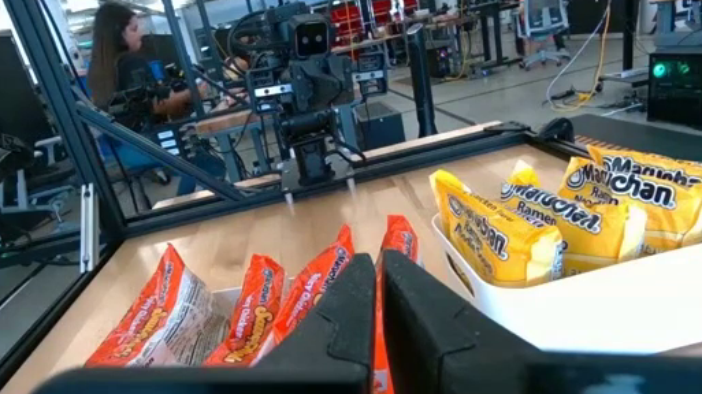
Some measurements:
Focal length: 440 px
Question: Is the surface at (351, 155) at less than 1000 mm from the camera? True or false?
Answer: true

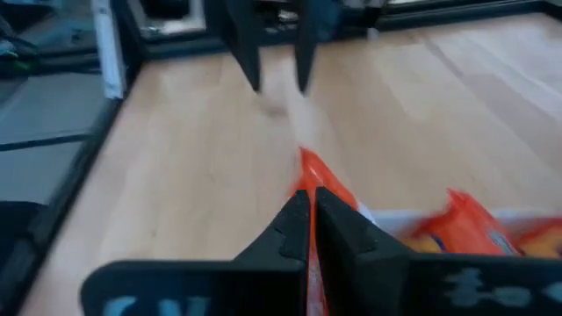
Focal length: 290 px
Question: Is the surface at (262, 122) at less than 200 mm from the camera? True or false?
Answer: false

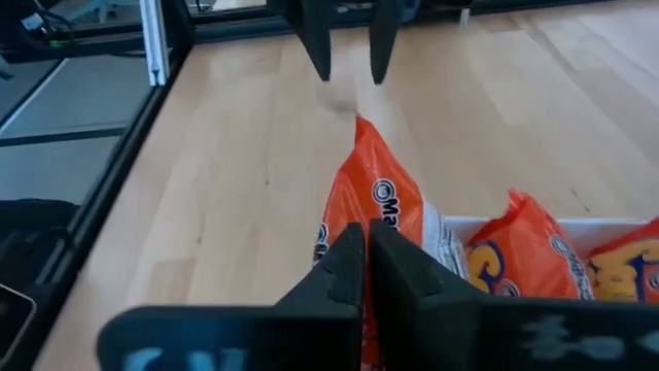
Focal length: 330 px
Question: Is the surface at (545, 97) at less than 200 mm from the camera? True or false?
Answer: false

